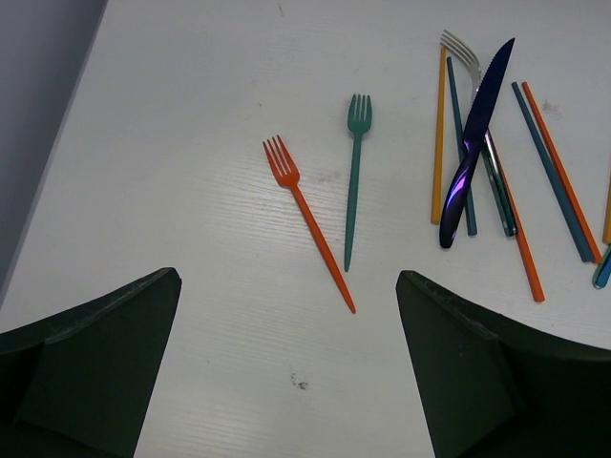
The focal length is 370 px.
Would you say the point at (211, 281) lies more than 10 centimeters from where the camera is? yes
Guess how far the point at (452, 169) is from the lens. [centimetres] The z-distance from the camera to the point at (452, 169) is 35.1 centimeters.
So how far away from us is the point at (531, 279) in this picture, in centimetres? The point at (531, 279) has a depth from the camera of 32.4 centimeters.
